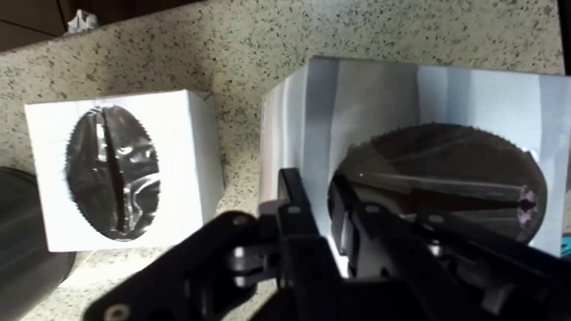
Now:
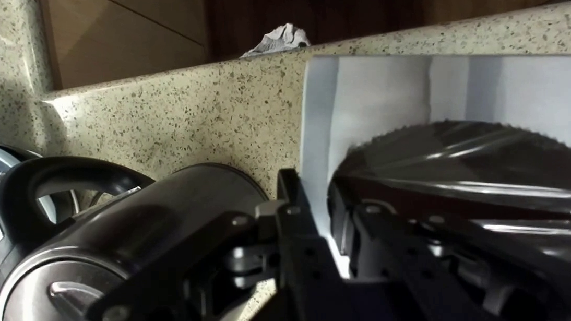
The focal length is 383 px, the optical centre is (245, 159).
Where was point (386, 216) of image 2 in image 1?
on the gripper
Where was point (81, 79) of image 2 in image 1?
out of view
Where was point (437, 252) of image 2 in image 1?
on the gripper
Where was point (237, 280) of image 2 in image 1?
on the gripper
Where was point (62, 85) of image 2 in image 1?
out of view
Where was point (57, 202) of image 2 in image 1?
out of view
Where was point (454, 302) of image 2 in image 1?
on the gripper
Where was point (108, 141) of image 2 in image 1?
out of view
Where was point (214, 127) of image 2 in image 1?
out of view
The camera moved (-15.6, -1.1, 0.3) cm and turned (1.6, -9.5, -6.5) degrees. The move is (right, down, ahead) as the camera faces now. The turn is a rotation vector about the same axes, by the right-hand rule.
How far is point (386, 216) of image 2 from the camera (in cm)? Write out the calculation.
In image 1: it moves with the camera, so can't triangulate
Depth by eye ≈ 12.6 cm
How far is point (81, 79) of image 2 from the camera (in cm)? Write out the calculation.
In image 1: out of view, so can't triangulate
Depth by eye ≈ 58.9 cm
